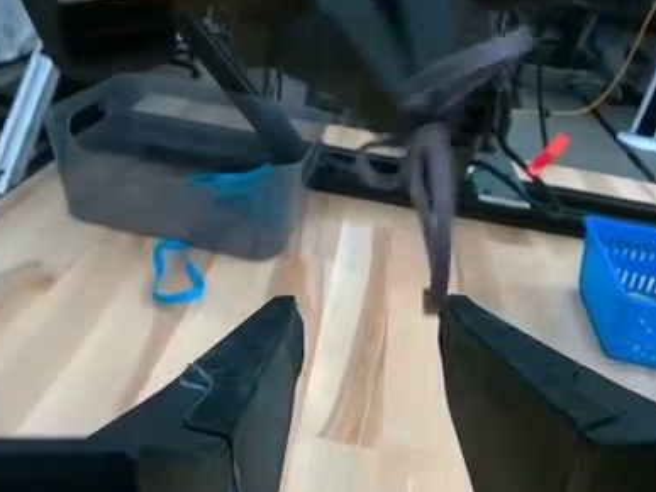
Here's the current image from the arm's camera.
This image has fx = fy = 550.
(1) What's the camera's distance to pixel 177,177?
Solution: 0.393 meters
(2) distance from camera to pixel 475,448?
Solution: 0.089 meters
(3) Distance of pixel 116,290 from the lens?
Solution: 0.363 meters
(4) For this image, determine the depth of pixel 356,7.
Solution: 0.129 meters
